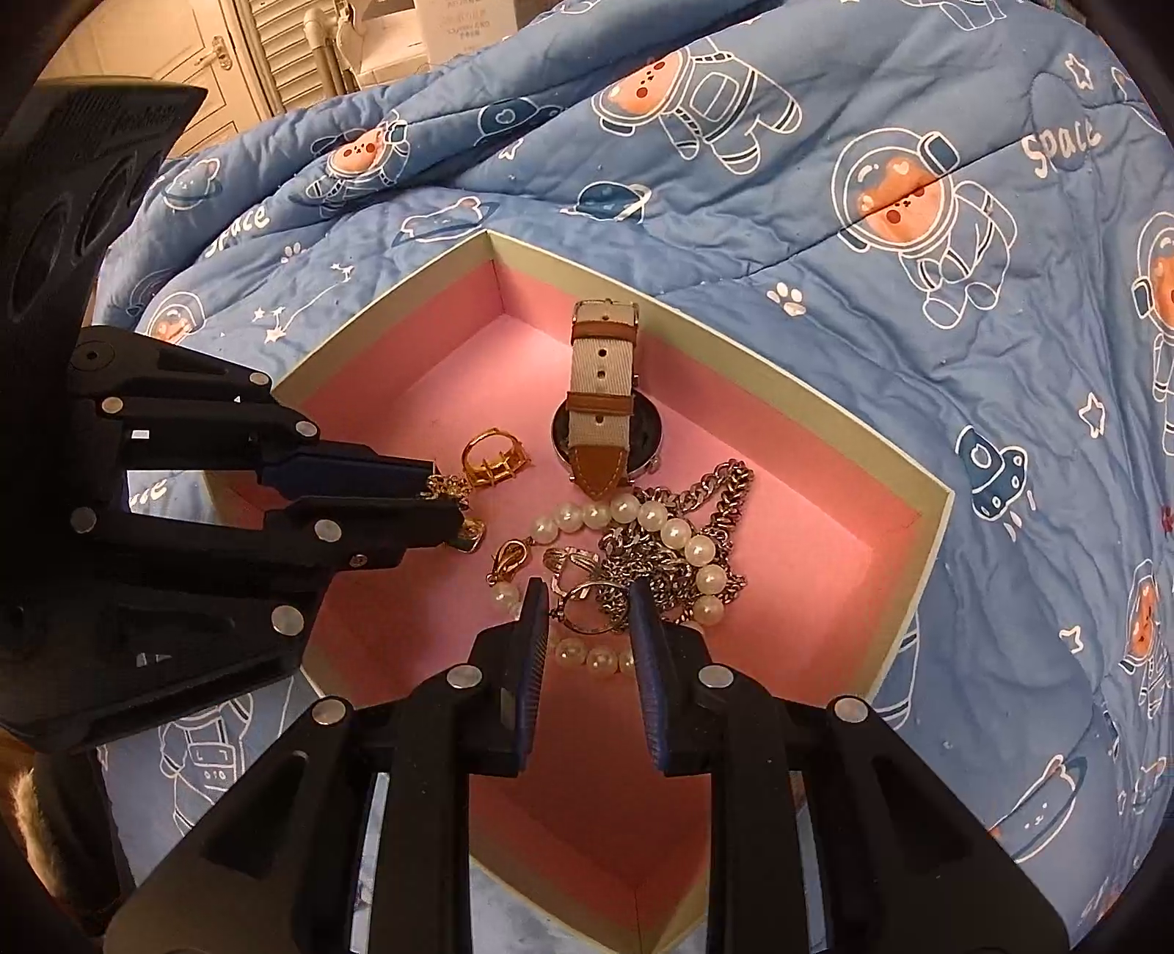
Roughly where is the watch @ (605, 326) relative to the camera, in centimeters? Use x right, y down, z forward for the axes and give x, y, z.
(0.5, -4.0, 11.7)
